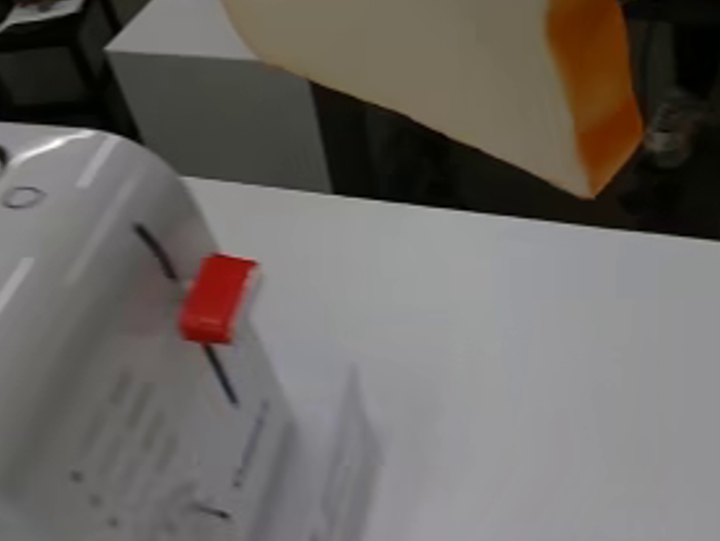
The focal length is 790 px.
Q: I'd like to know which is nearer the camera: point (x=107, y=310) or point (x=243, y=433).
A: Point (x=107, y=310).
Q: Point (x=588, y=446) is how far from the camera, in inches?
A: 17.2 in.
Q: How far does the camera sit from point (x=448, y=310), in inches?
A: 20.3 in.
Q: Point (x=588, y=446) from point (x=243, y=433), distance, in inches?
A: 7.9 in.
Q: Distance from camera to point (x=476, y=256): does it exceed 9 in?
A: Yes.
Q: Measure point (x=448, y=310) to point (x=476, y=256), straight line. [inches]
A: 2.1 in.
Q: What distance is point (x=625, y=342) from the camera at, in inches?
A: 19.0 in.
